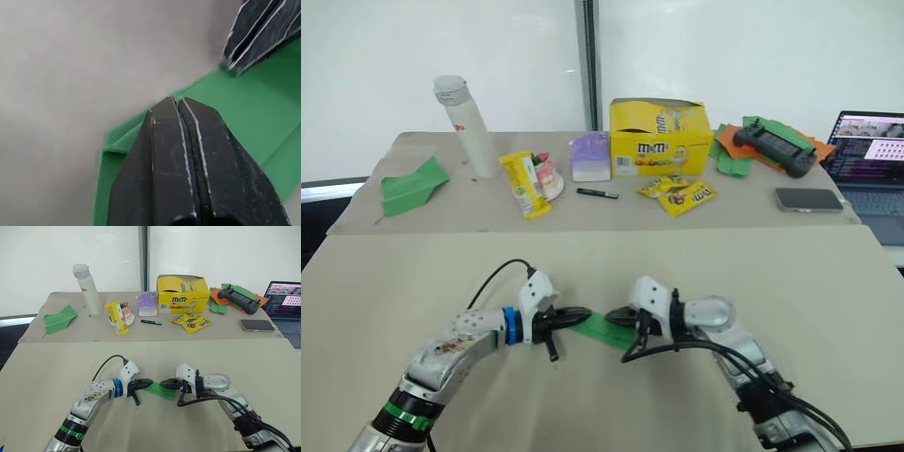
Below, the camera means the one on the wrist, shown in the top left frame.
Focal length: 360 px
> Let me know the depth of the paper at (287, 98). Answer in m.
0.120 m.
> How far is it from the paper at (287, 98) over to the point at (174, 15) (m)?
~0.047 m
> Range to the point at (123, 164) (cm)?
Its depth is about 7.7 cm.
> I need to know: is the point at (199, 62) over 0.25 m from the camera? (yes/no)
No.
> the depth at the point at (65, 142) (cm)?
That's 9.6 cm.
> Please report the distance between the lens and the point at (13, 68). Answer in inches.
The point at (13, 68) sits about 4.1 in away.
